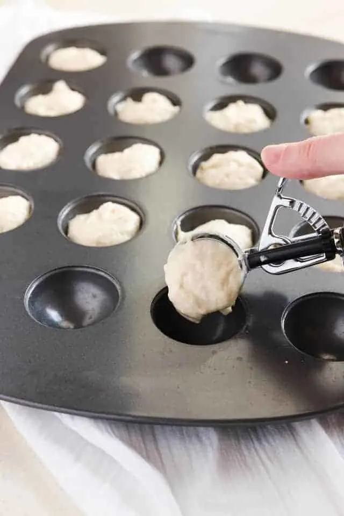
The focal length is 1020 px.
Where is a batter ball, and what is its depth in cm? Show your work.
Pixel: (202, 278)
Opposite edges: (197, 321), (207, 239)
Span in the image = sqrt((207 - 197)**2 + (321 - 239)**2) = 83 px
Physical span ~ 3.7 cm
Distance = focal length * physical span / span in the image = 1020 * 3.7 / 83 = 45.5 cm
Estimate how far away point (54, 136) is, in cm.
60.7
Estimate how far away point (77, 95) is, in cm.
65.9
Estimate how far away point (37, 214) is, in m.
0.535
